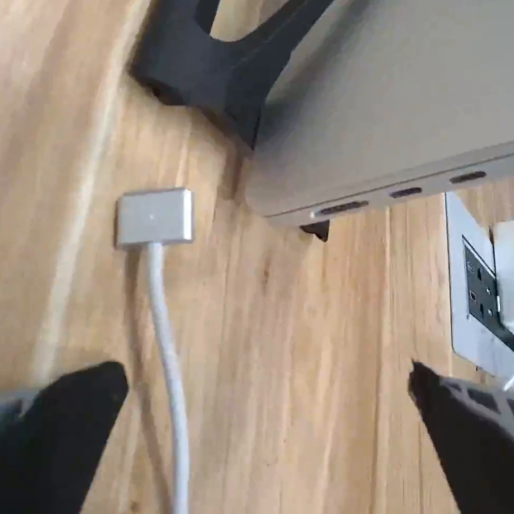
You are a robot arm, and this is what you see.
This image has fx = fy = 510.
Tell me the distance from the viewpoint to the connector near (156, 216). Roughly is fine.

12 centimetres

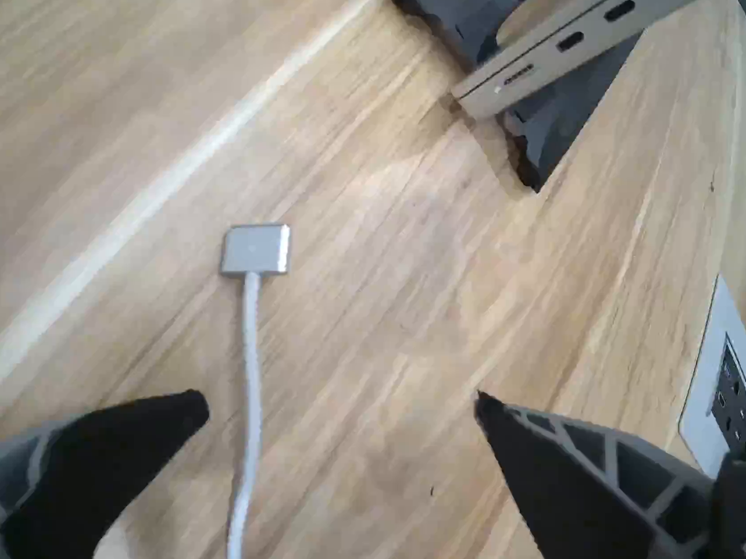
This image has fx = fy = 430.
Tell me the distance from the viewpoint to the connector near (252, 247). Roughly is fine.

11 centimetres

